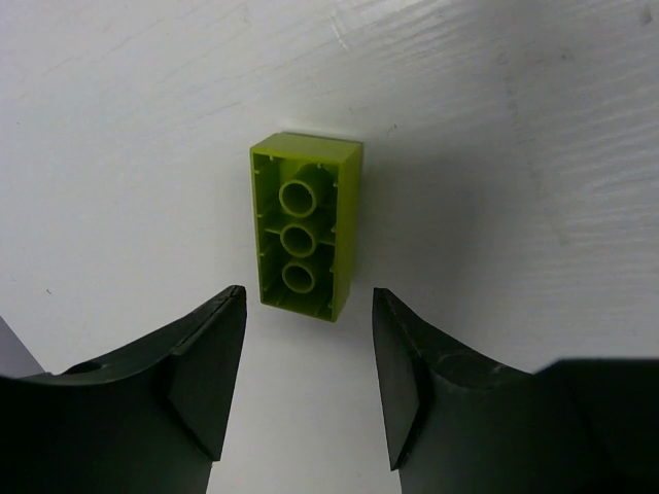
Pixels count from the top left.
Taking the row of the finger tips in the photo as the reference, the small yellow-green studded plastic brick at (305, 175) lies above it.
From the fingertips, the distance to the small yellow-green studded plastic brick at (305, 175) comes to 2 inches.
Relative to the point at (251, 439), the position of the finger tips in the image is higher.
